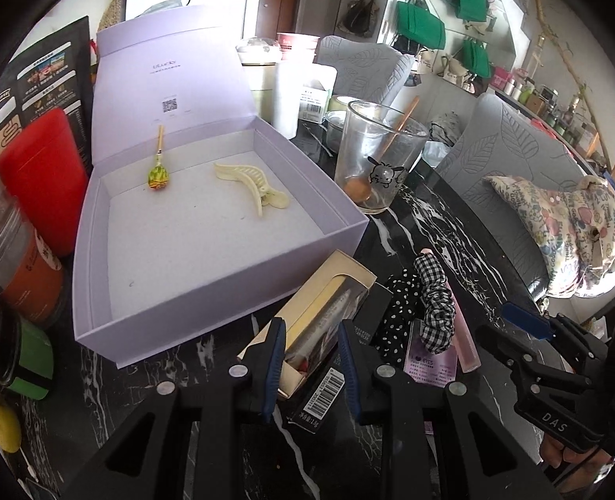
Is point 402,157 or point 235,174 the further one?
point 235,174

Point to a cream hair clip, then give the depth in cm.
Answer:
(252, 184), 24.0 cm

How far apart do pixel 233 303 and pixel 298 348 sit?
59 mm

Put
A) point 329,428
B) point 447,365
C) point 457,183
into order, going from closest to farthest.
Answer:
point 329,428 → point 447,365 → point 457,183

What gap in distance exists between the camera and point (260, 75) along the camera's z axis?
0.294 metres

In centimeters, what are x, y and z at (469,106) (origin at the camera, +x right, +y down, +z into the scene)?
(133.1, -121.5, 140.3)

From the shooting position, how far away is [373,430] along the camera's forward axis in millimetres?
131

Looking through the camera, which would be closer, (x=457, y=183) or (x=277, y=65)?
(x=277, y=65)

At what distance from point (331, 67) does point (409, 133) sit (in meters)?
0.298

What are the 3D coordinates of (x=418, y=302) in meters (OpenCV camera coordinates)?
(0.090, 0.042, 0.178)

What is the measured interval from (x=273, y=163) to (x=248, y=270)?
0.184 m

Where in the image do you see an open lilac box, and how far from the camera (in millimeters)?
(215, 311), 150 millimeters

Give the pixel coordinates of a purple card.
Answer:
(428, 363)

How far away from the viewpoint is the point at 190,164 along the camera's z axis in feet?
0.900

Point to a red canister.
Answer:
(39,169)

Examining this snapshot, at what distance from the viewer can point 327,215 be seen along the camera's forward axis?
220 millimetres

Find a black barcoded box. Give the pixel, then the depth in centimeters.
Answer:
(322, 393), 12.4 centimeters

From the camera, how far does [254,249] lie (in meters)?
0.212

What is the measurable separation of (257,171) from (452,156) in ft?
1.627

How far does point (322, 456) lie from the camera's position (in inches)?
4.59

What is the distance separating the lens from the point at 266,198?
241 millimetres

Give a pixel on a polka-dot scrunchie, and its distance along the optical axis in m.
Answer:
(396, 306), 0.173 m

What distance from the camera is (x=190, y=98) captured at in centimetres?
23.8
